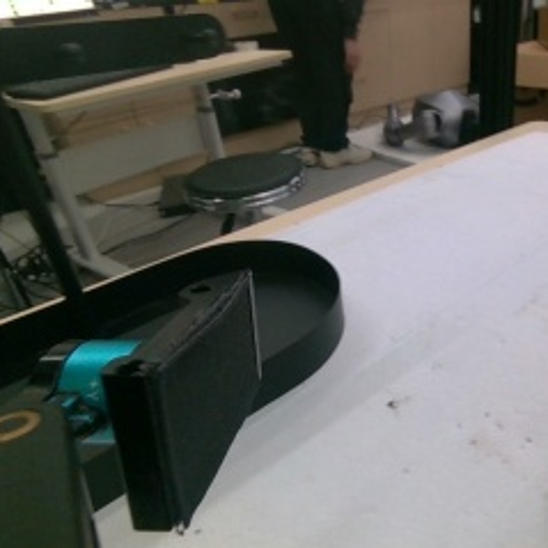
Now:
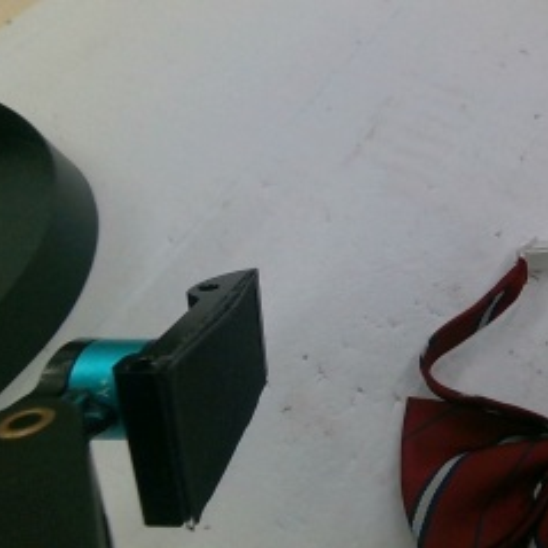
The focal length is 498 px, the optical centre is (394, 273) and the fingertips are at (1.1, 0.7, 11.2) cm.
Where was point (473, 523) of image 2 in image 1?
out of view
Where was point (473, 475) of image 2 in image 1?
out of view
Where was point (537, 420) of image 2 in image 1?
out of view
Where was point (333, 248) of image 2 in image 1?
[507, 357]
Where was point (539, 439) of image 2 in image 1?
out of view
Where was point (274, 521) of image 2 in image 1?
[460, 509]
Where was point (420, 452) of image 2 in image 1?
out of view
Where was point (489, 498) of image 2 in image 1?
out of view
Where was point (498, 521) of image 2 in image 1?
out of view
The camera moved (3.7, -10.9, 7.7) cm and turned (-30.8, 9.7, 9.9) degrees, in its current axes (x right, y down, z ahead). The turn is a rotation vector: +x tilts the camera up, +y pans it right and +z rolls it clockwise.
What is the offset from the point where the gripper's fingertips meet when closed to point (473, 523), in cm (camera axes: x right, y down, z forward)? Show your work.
In image 1: out of view, so can't triangulate
Estimated depth ≈ 15.0 cm
Right of the camera = (x − centre x) × depth / focal length = (473 − 394) × 15.0 / 498 = 2.4 cm
Down from the camera = (y − centre y) × depth / focal length = (523 − 273) × 15.0 / 498 = 7.5 cm
From the fingertips = (right, down, depth) − fingertips = (2.4, 7.5, 15.0) − (1.1, 0.7, 11.2) = (1.3, 6.8, 3.8) cm
Between the fingers? no
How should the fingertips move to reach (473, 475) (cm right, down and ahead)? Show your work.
In image 1: out of view, so can't triangulate
Estimated depth ≈ 15.4 cm
Right of the camera = (x − centre x) × depth / focal length = (473 − 394) × 15.4 / 498 = 2.4 cm
Down from the camera = (y − centre y) × depth / focal length = (475 − 273) × 15.4 / 498 = 6.2 cm
From the fingertips = (right, down, depth) − fingertips = (2.4, 6.2, 15.4) − (1.1, 0.7, 11.2) = (1.3, 5.5, 4.2) cm
Between the fingers? no
